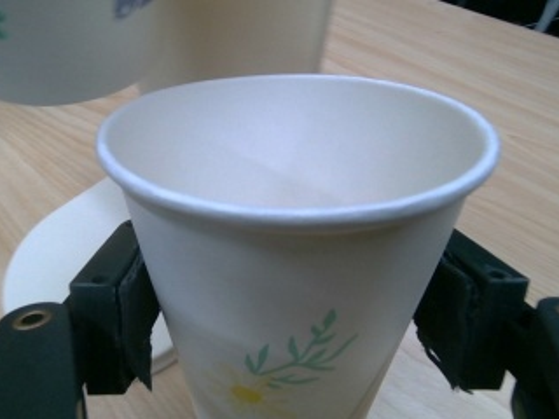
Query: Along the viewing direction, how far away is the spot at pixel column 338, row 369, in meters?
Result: It's 0.067 meters away.
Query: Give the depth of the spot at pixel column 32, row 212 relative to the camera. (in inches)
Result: I'd estimate 7.9 inches.
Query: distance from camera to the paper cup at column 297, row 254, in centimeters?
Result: Looks like 4.8 centimeters.
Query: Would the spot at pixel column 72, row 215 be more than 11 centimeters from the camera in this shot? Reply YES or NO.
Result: YES
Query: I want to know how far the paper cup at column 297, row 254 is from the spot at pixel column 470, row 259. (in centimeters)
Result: approx 4.6 centimeters
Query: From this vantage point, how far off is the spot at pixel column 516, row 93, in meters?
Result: Somewhere near 0.311 meters.
